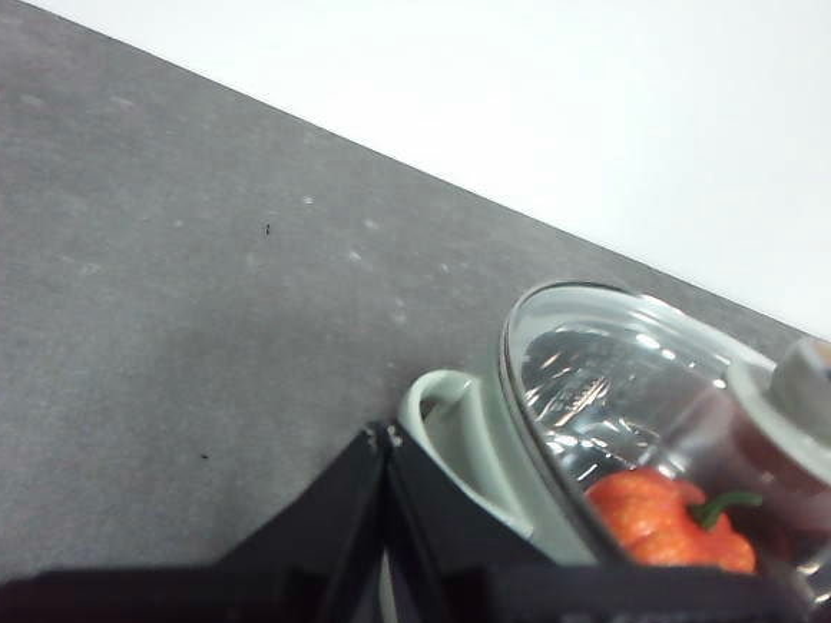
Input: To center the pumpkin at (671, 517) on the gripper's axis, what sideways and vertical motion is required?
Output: right: 12.3 cm; down: 10.9 cm
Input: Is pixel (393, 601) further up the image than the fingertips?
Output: no
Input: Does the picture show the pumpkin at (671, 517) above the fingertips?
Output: no
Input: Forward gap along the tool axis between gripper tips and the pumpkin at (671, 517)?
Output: about 11.6 cm
